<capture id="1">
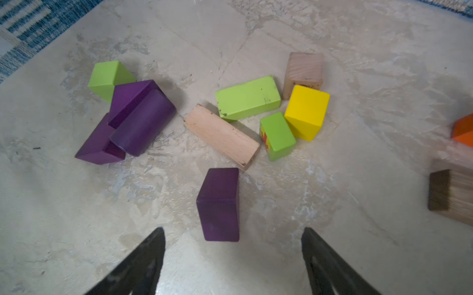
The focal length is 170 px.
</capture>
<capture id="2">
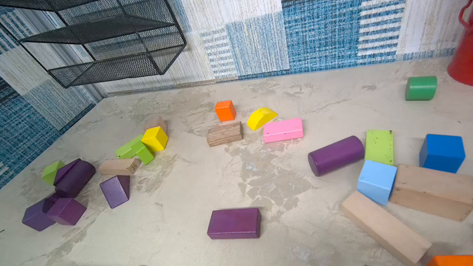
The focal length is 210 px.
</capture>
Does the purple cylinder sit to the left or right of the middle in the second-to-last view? left
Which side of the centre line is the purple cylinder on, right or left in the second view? right
